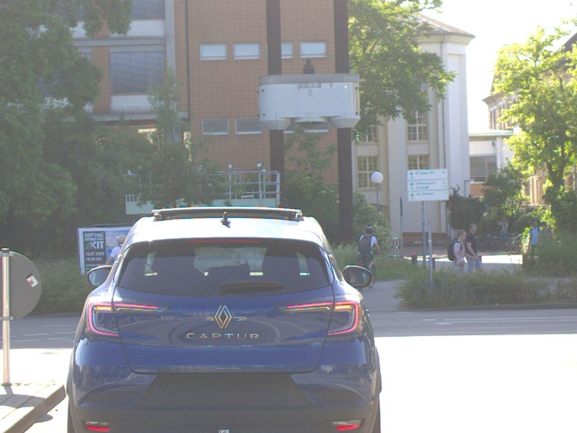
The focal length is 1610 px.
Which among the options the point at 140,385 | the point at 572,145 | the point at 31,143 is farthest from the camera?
the point at 572,145

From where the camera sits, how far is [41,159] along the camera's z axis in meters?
54.0

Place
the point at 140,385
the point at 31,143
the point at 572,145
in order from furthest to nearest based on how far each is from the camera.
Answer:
the point at 572,145
the point at 31,143
the point at 140,385

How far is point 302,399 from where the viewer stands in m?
8.50

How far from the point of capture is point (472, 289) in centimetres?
3857

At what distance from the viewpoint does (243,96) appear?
78349 mm

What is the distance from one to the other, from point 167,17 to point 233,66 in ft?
13.1

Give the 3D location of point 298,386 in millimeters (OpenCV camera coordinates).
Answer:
(50, 888, 8445)

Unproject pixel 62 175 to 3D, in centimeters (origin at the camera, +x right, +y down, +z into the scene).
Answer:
(-739, -134, 5260)

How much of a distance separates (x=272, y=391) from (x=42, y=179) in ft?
146

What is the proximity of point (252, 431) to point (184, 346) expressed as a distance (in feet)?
1.88

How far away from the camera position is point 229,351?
8.50 m

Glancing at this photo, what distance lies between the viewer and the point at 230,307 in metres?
8.52

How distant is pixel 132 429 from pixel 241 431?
568 mm

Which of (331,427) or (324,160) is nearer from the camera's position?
(331,427)

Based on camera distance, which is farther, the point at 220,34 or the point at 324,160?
the point at 220,34

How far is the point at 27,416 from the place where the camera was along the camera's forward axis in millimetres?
11780

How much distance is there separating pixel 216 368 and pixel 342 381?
0.66m

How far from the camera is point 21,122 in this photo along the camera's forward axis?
168ft

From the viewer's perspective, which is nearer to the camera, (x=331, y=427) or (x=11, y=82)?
(x=331, y=427)

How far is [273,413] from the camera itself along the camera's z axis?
8.50 meters

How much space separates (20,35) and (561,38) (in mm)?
27738

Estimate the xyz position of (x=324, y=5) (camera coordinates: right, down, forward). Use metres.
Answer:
(1.75, -10.17, 78.48)
